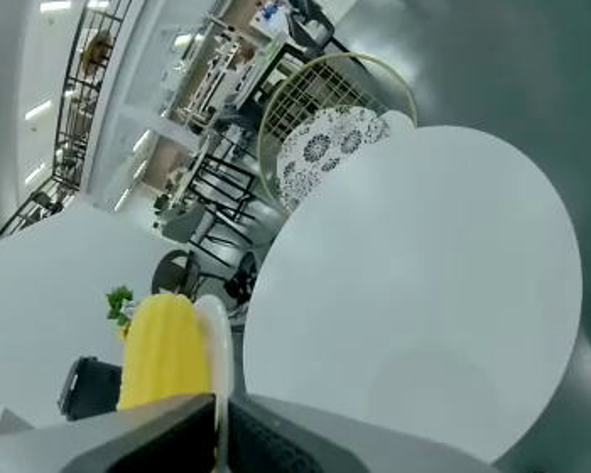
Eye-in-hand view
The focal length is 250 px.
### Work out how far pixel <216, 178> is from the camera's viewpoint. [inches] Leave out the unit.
114.4

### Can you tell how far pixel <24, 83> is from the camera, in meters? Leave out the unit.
2.893

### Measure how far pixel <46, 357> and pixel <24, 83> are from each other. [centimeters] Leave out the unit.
536.9

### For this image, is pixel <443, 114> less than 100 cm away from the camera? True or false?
false

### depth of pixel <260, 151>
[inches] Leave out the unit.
36.9

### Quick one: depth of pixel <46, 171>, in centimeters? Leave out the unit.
426.4

